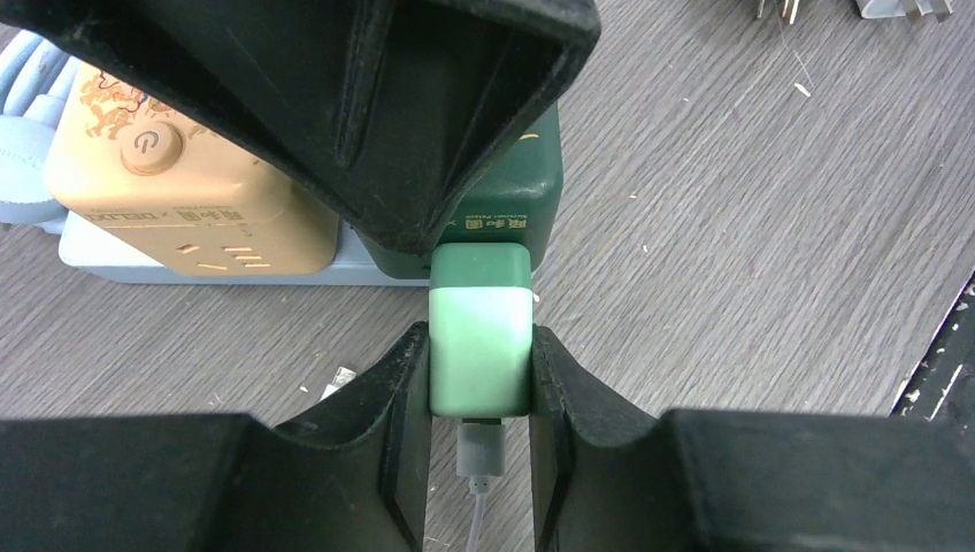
Give me a length estimate for the light green plug. Reply in plain English.
Answer:
Approximately 1.7 inches.
Report the depth value at the dark green socket cube. Reply in plain English.
Answer:
Around 4.7 inches.
Is the light green plug's width under 0.5 inches?
Answer:
no
